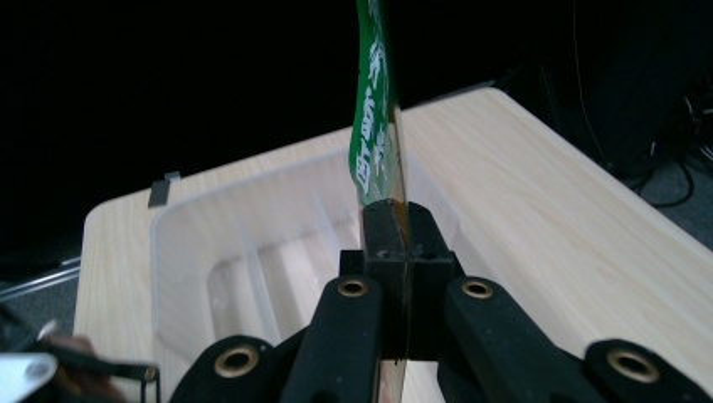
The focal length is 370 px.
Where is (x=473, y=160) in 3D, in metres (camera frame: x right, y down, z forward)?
(0.152, -0.053, 0.474)

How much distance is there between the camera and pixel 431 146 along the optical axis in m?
0.495

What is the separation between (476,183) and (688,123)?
1.344 m

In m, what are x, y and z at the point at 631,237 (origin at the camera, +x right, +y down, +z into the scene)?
(0.291, 0.038, 0.383)

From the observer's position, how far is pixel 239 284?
1.201 feet

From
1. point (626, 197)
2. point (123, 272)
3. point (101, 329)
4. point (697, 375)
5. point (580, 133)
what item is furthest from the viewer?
point (580, 133)

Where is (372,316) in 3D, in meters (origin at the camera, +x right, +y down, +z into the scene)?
(0.003, 0.020, 0.062)

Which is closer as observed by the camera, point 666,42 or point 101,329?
point 101,329

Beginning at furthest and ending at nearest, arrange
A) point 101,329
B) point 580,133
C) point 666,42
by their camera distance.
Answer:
point 580,133
point 666,42
point 101,329

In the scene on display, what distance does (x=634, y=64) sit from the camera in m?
1.132

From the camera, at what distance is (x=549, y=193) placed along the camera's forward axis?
1.406 feet

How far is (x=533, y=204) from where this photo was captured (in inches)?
16.51

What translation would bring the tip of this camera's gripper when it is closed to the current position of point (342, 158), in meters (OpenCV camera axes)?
(-0.022, -0.049, 0.249)

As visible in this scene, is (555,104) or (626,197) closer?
(626,197)

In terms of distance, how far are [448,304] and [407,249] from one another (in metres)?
0.015

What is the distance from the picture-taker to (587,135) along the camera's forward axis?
1.373 m

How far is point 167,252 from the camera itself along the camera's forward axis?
0.310 metres

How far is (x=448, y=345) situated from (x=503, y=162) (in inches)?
17.23

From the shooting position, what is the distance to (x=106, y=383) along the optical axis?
198 millimetres

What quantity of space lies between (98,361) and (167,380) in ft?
0.438

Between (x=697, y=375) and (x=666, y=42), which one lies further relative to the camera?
(x=666, y=42)

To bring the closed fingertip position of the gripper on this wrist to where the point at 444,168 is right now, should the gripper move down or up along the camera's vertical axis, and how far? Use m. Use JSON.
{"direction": "up", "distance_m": 0.048}

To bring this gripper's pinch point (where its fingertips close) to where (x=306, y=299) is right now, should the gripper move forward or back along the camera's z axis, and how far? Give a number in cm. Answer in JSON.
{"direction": "forward", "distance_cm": 24.0}

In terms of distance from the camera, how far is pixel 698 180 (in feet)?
4.479

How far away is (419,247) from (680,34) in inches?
52.44

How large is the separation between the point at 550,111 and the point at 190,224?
58.25 inches

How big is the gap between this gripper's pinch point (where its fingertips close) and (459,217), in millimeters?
319
